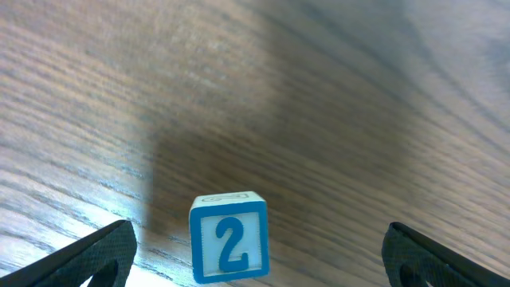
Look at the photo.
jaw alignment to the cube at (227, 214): Left: 1.0 centimetres and up: 0.5 centimetres.
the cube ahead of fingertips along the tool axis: 0.6 centimetres.
